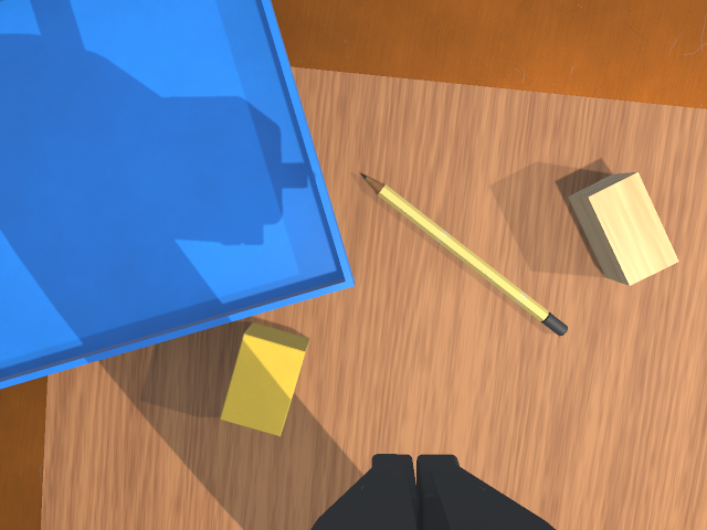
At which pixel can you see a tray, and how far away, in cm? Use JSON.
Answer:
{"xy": [150, 178], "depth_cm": 34.1}

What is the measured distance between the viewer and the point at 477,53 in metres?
0.335

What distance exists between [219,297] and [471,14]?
0.686 ft

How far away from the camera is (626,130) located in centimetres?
33.8

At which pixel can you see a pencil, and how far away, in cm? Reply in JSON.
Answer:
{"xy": [467, 256], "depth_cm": 34.0}

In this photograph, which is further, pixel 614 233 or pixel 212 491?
pixel 212 491

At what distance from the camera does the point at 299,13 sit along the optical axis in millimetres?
334

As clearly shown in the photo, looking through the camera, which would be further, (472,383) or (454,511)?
(472,383)

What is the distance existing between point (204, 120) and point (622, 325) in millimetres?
262

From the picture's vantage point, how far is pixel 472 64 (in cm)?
33.6

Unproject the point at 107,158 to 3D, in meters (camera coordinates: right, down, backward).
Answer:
(-0.136, -0.059, -0.339)

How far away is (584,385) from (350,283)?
0.151 meters

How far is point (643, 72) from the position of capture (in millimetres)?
336

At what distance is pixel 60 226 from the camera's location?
1.129 feet

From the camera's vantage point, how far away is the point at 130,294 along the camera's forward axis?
34.8 cm

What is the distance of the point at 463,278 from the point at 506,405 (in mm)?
79

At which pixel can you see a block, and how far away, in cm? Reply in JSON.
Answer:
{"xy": [264, 379], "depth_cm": 32.5}

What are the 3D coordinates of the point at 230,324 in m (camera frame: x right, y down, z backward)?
(-0.071, 0.034, -0.353)

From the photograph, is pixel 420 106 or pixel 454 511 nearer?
pixel 454 511

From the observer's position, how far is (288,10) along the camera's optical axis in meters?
0.333
